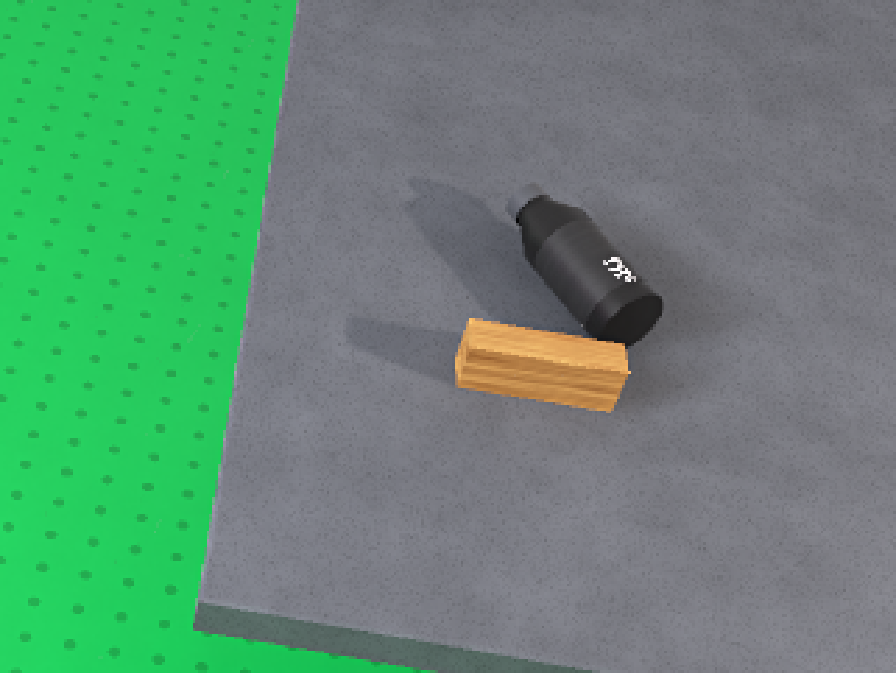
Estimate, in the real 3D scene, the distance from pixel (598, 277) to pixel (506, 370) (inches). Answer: about 4 in
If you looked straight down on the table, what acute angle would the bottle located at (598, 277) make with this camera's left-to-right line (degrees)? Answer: about 57°
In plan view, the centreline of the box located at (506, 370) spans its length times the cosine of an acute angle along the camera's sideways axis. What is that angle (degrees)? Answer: about 1°
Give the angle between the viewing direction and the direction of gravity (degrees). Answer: about 48°
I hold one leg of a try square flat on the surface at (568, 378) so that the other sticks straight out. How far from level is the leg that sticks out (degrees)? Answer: about 1°
